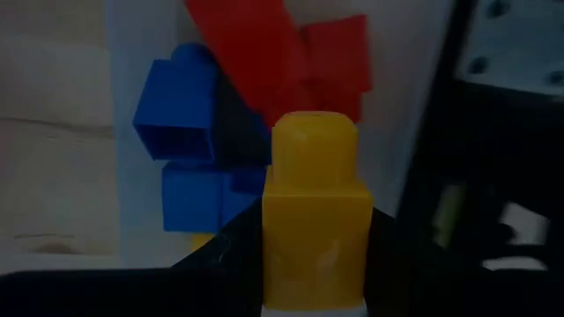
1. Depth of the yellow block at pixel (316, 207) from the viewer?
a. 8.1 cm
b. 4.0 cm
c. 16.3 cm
a
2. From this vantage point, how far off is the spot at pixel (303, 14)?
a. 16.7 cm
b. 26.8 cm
a
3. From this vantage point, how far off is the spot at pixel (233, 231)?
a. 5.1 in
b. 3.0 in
b
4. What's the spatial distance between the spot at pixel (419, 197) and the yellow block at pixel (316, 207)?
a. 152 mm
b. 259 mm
a
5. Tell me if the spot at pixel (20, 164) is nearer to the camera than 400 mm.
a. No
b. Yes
b
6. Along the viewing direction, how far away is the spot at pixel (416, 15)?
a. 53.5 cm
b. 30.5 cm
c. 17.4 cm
c
